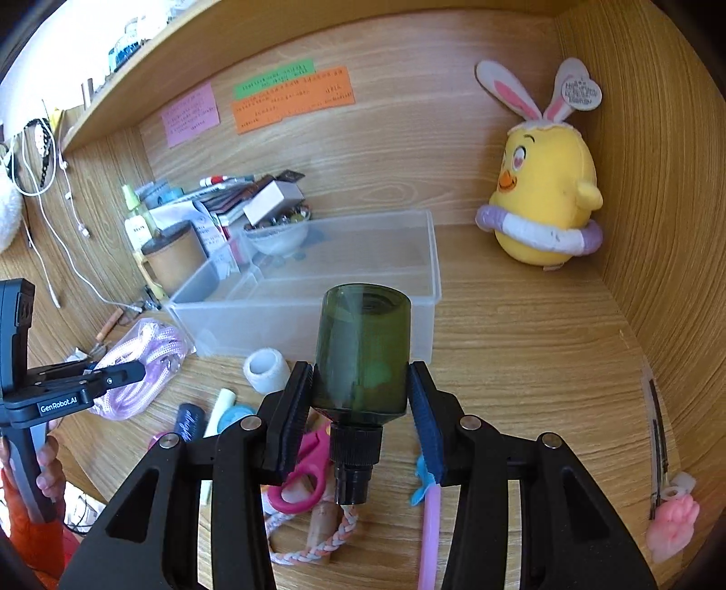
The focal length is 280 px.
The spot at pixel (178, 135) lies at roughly 39.8 cm from the camera.
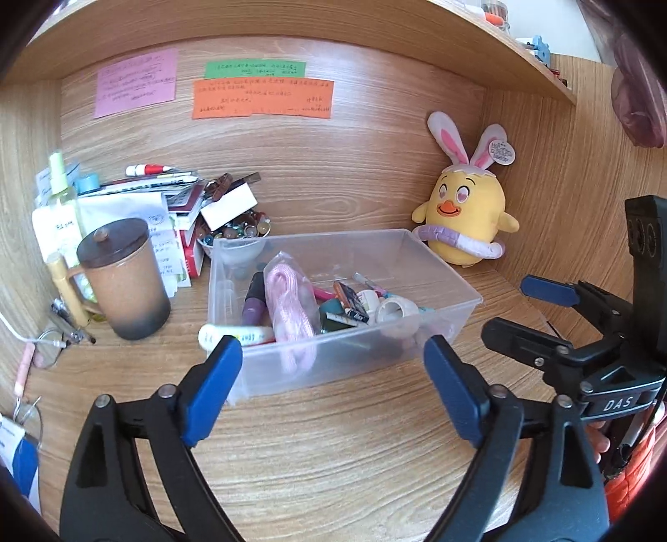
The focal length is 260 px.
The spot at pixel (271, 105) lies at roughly 31.3 cm from the camera.
